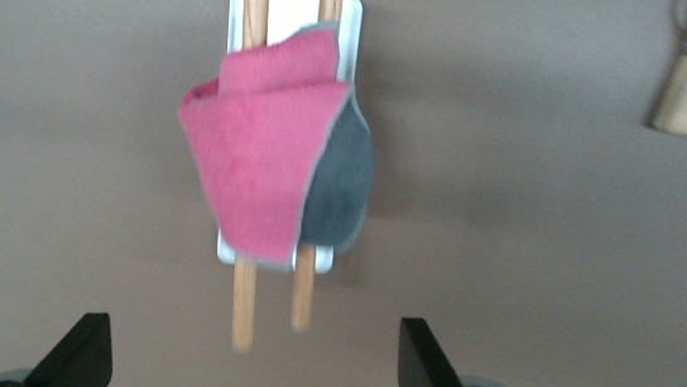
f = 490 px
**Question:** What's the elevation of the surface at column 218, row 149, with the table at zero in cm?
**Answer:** 13.2

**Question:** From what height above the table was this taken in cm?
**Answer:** 41.9

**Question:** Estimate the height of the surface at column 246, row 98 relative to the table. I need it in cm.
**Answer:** 13.6

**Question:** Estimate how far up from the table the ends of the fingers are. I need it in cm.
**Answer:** 27.6

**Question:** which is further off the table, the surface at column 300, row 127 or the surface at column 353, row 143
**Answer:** surface at column 300, row 127

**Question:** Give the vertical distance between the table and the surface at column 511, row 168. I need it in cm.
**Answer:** 0.0

